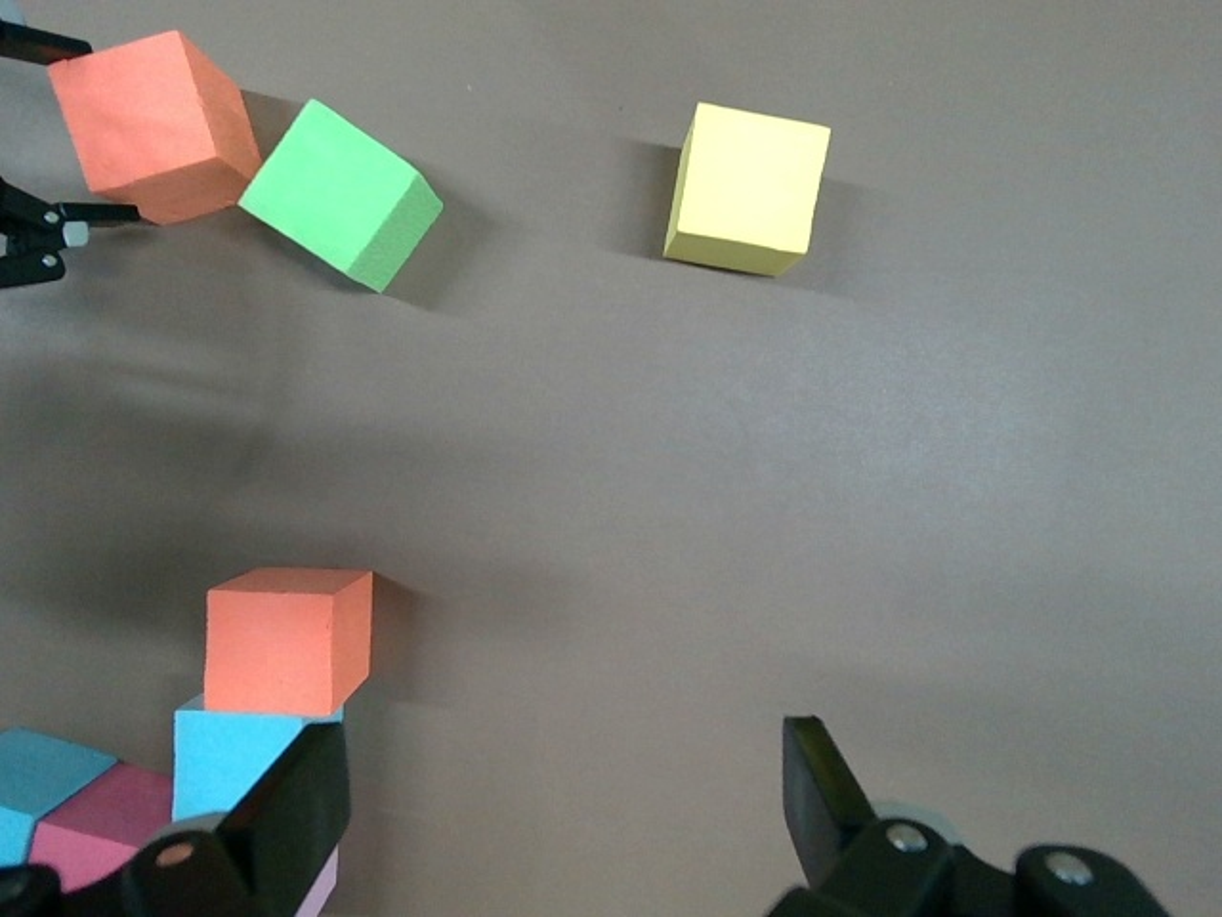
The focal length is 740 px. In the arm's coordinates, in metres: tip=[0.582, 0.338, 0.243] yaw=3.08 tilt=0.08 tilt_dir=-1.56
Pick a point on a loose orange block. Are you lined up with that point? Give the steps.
Loose orange block: pixel (153, 123)
Going straight down, the gripper lands at: (594, 551)
Error right in the picture ≈ -0.197 m
Error up in the picture ≈ 0.209 m
Picture right, in the arm's axes = (cos(yaw), sin(yaw)) = (cos(3.08), sin(3.08)) = (-0.998, 0.062)
Picture up, in the arm's axes = (-sin(yaw), cos(yaw)) = (-0.062, -0.998)
Move = error right · picture right + error up · picture up = -0.197 · (-0.998, 0.062) + 0.209 · (-0.062, -0.998) = (0.184, -0.221) m
Target = tip + move = (0.582, 0.338) + (0.184, -0.221) = (0.766, 0.117) m
Distance to move = √(0.184² + (-0.221)²) = 0.288 m
Lined up (within 0.02 m)? 0.288 ≥ 0.02, so no
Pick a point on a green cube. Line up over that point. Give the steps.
Green cube: pixel (340, 195)
Going straight down, the gripper lands at: (594, 551)
Error right in the picture ≈ -0.113 m
Error up in the picture ≈ 0.175 m
Picture right, in the arm's axes = (cos(yaw), sin(yaw)) = (cos(3.08), sin(3.08)) = (-0.998, 0.062)
Picture up, in the arm's axes = (-sin(yaw), cos(yaw)) = (-0.062, -0.998)
Move = error right · picture right + error up · picture up = -0.113 · (-0.998, 0.062) + 0.175 · (-0.062, -0.998) = (0.102, -0.182) m
Target = tip + move = (0.582, 0.338) + (0.102, -0.182) = (0.684, 0.156) m
Distance to move = √(0.102² + (-0.182)²) = 0.209 m
Lined up before the move (within 0.02 m)? 0.209 ≥ 0.02, so no
